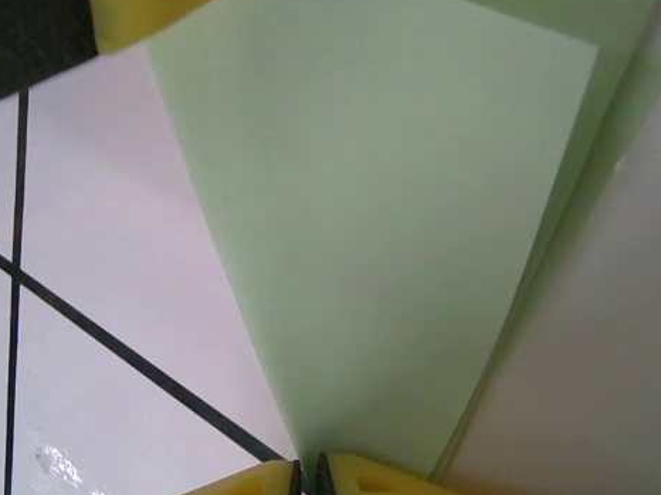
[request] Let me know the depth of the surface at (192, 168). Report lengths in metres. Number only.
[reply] 0.099
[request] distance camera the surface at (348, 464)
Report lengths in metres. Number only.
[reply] 0.083
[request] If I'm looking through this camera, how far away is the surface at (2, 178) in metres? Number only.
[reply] 0.134
